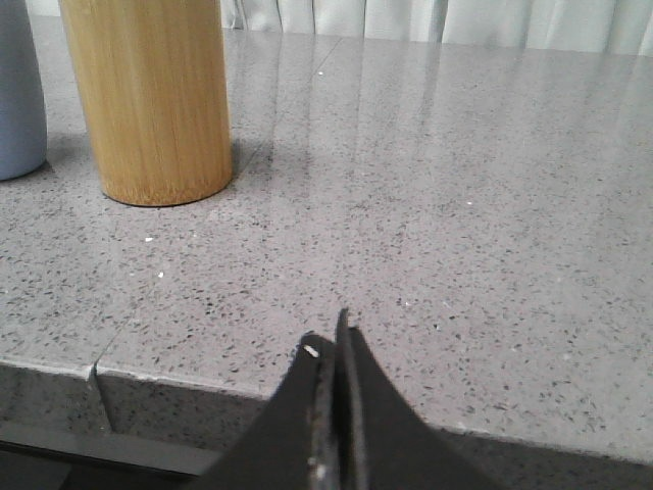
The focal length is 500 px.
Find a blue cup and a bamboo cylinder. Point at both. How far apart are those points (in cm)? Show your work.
Blue cup: pixel (23, 130), depth ~ 30.8 cm
Bamboo cylinder: pixel (148, 60), depth ~ 24.9 cm
Gap across the image ~ 9.8 cm
Depth gap = 30.8 - 24.9 = 5.9 cm
Total distance = sqrt(gap across the image**2 + depth gap**2) = sqrt(9.8**2 + 5.9**2) = 11.4 cm
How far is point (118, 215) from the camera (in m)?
0.282
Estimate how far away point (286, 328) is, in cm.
20.9
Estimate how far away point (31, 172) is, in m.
0.325
